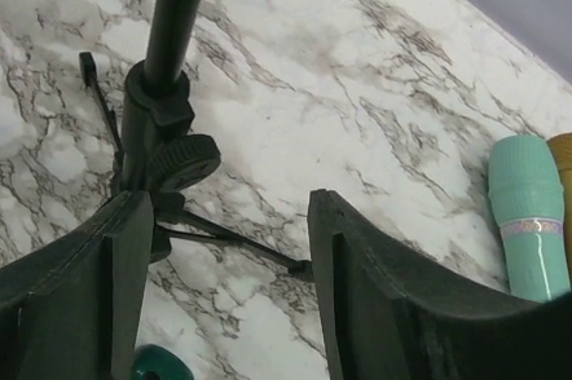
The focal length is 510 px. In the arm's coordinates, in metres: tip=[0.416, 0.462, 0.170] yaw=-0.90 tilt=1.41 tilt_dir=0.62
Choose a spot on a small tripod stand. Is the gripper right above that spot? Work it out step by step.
Small tripod stand: pixel (162, 159)
Where the gripper would land: (166, 308)
Offset right in the image ≈ -0.020 m
Offset up in the image ≈ 0.010 m
Image right, in the arm's axes = (cos(yaw), sin(yaw)) = (cos(-0.90), sin(-0.90)) = (0.622, -0.783)
Image up, in the arm's axes = (-sin(yaw), cos(yaw)) = (0.783, 0.622)
Move = offset right * image right + offset up * image up = -0.020 * (0.622, -0.783) + 0.010 * (0.783, 0.622) = (-0.005, 0.022) m
Goal = tip + move = (0.416, 0.462) + (-0.005, 0.022) = (0.411, 0.484) m
Length of the move = sqrt((-0.005)^2 + 0.022^2) = 0.023 m
Lined up (within 0.02 m)? 0.023 >= 0.02, so no
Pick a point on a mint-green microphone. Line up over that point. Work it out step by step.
Mint-green microphone: pixel (524, 180)
Where the gripper would land: (166, 308)
Offset right in the image ≈ 0.224 m
Offset up in the image ≈ 0.083 m
Image right, in the arm's axes = (cos(yaw), sin(yaw)) = (cos(-0.90), sin(-0.90)) = (0.622, -0.783)
Image up, in the arm's axes = (-sin(yaw), cos(yaw)) = (0.783, 0.622)
Move = offset right * image right + offset up * image up = 0.224 * (0.622, -0.783) + 0.083 * (0.783, 0.622) = (0.204, -0.124) m
Goal = tip + move = (0.416, 0.462) + (0.204, -0.124) = (0.620, 0.338) m
Length of the move = sqrt(0.204^2 + (-0.124)^2) = 0.239 m
Lined up before moving (within 0.02 m)? 0.239 >= 0.02, so no
